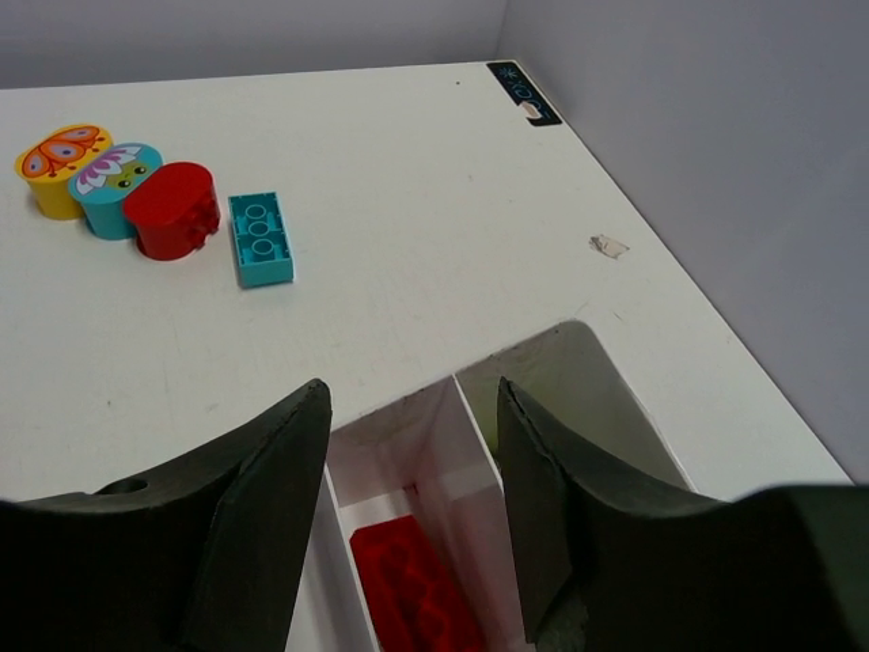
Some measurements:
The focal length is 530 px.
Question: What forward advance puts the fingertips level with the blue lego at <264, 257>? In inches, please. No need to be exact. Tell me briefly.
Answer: 6 inches from the fingertips.

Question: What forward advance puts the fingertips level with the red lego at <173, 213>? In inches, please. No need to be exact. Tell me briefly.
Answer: 7 inches from the fingertips.

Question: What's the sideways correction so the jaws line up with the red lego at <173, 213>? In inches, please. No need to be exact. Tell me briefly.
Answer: Looks like 6 inches to the left.

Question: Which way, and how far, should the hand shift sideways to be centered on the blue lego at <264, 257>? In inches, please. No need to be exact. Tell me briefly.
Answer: Probably 4 inches to the left.

